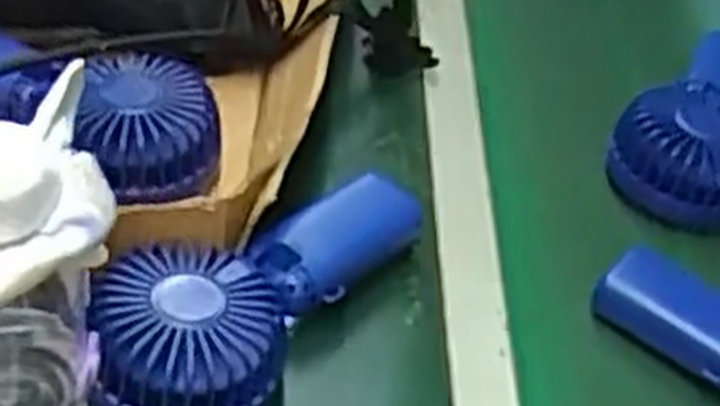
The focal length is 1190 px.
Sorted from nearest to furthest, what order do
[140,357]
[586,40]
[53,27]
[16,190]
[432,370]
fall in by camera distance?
[16,190], [140,357], [432,370], [53,27], [586,40]

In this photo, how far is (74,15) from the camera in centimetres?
63.6

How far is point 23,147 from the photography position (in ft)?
1.330

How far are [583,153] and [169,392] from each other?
24.78 inches

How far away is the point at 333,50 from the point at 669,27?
37.8cm

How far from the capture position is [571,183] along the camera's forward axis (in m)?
1.056

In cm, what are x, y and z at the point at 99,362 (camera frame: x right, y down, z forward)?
(-10.4, 6.3, 47.0)

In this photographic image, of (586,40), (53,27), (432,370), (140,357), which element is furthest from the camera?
(586,40)

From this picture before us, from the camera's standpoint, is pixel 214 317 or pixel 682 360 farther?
pixel 682 360

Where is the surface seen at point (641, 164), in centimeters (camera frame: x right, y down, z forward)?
(15.2, -2.1, 64.8)

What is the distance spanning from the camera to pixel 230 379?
48.0 centimetres

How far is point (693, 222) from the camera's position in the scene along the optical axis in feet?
2.156

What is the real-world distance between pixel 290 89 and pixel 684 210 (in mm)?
227

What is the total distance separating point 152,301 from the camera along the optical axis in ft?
1.602

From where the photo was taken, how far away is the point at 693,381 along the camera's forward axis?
58.1 cm

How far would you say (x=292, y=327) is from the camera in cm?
54.5

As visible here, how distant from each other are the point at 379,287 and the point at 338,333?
0.036 metres

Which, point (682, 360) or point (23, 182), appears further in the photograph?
point (682, 360)

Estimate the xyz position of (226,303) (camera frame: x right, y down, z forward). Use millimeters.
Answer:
(-56, 42, 496)

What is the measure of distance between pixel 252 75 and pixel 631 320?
0.244 m

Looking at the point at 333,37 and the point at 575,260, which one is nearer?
the point at 333,37

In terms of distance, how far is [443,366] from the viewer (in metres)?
0.539

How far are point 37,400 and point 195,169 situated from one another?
5.67 inches
